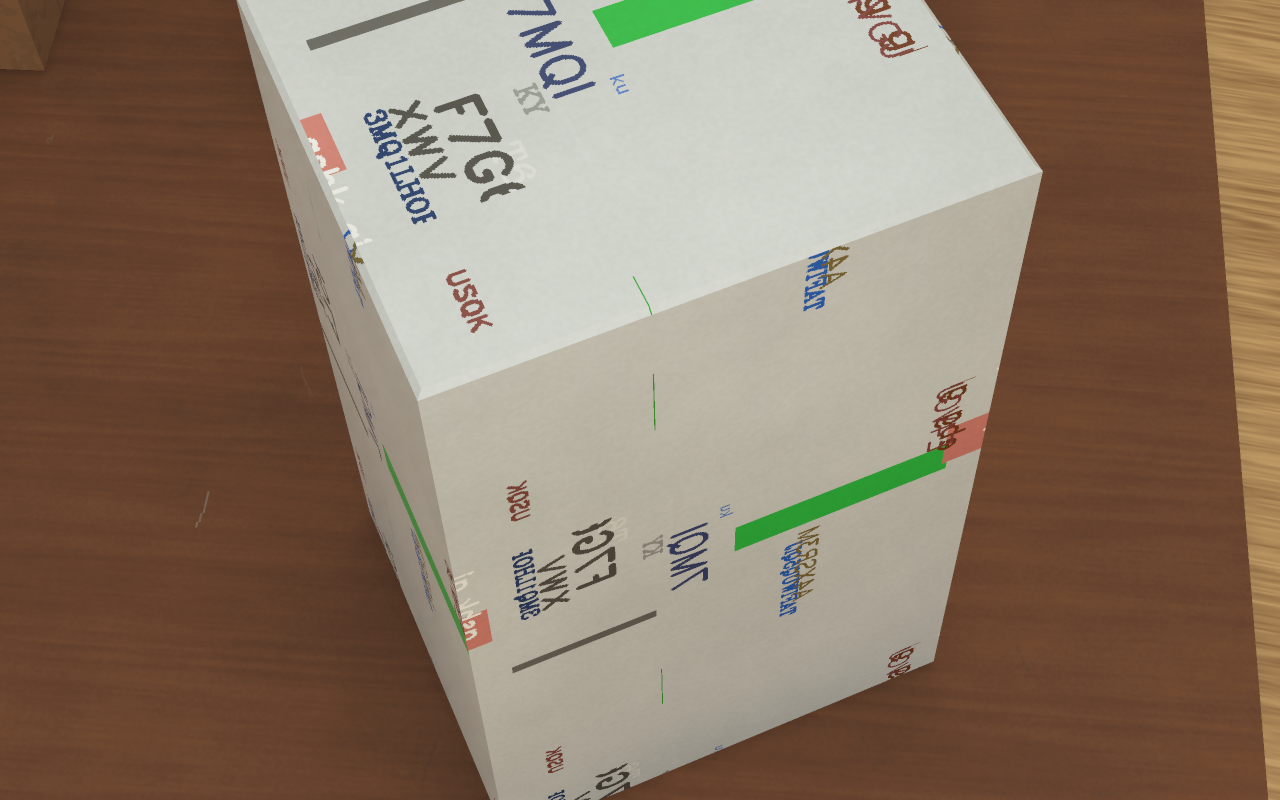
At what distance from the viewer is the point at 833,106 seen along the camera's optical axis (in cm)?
24.8

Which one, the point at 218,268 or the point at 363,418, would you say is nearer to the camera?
the point at 363,418

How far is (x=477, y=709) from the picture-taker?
30.0 cm

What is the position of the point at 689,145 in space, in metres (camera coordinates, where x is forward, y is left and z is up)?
(0.245, -0.006, 0.030)

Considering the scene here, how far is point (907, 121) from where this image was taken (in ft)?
0.808

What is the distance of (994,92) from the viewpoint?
421 millimetres

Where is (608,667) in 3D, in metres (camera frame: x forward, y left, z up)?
(0.301, 0.005, -0.038)

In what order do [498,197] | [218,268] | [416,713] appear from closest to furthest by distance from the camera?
[498,197], [416,713], [218,268]

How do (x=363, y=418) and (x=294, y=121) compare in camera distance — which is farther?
(x=363, y=418)

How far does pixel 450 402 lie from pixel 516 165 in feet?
0.103

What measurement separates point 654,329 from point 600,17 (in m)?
0.044

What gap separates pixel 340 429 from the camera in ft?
1.249

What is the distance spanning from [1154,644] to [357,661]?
0.443 feet

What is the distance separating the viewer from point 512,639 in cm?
28.2

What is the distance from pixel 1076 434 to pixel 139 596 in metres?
0.168

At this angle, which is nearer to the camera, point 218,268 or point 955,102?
point 955,102

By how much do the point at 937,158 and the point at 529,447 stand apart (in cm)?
5.8

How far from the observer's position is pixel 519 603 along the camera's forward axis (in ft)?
0.900

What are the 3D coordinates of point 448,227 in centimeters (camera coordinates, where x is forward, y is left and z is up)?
(23.9, 2.2, 2.0)

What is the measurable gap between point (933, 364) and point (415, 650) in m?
0.125

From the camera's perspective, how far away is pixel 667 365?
0.796 feet

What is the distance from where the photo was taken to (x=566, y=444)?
0.247 meters

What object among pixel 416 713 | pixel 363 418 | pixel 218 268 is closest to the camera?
pixel 363 418
